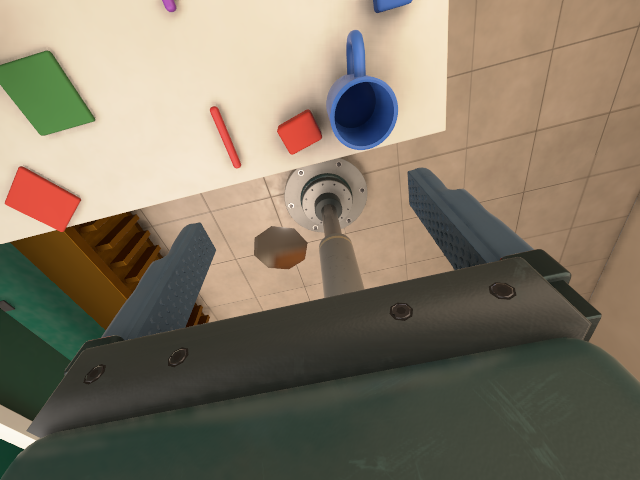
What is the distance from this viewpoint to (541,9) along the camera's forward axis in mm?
975

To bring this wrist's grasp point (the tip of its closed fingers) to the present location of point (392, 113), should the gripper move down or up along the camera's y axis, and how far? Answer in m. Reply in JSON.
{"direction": "up", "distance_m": 0.110}

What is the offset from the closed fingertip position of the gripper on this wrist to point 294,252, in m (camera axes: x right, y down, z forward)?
(-0.129, 0.081, 1.351)

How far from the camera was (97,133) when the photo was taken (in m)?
0.334

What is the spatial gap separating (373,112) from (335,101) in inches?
3.56

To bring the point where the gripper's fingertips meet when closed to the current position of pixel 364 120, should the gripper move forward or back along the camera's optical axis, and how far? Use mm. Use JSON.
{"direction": "forward", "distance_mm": 188}

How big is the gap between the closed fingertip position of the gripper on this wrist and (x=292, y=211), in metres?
1.170

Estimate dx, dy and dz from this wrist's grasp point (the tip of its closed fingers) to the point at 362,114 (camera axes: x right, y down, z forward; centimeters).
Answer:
(5.9, -13.5, 18.4)

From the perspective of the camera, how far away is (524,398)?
0.041 meters

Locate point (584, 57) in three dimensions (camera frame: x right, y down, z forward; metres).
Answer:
(1.004, -0.693, 1.067)

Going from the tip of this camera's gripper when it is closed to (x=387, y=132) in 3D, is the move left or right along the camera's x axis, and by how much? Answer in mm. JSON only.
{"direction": "right", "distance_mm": 76}

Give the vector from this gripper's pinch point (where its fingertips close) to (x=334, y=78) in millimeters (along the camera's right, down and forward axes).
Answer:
(24, -168, 166)

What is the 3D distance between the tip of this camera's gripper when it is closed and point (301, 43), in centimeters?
24.2

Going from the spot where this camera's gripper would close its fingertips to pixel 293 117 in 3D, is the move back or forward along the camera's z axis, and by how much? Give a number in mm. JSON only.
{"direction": "forward", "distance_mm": 180}

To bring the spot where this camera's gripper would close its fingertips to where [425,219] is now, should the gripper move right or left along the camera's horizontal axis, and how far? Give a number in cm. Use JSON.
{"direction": "right", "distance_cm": 5.6}

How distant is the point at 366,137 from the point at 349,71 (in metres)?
0.070

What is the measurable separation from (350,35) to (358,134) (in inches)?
3.71

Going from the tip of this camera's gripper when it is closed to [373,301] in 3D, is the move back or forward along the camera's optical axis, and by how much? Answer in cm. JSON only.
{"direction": "back", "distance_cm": 8.9}

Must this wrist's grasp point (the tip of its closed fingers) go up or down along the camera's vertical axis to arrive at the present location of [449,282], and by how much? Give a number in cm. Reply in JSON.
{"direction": "down", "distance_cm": 2.4}

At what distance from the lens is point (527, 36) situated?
101.7 centimetres
